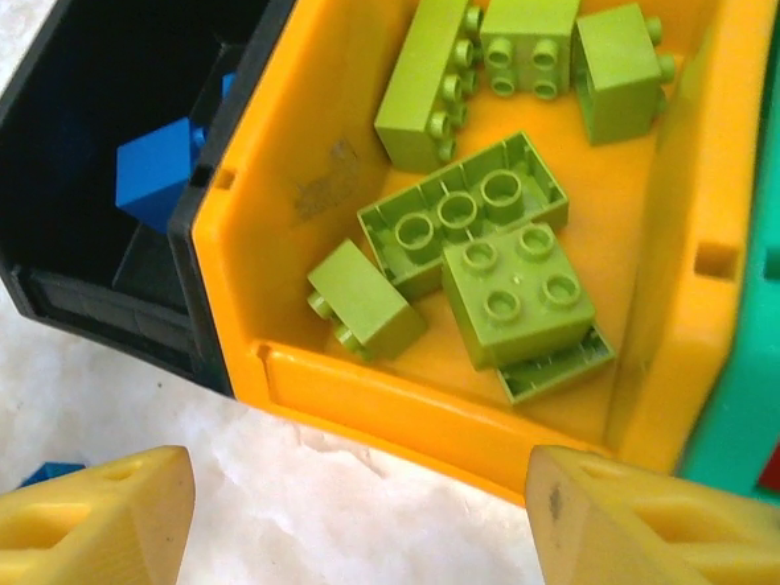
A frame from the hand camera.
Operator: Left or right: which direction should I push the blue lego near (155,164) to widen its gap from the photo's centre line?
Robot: left
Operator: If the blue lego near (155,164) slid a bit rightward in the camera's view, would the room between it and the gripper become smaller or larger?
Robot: smaller
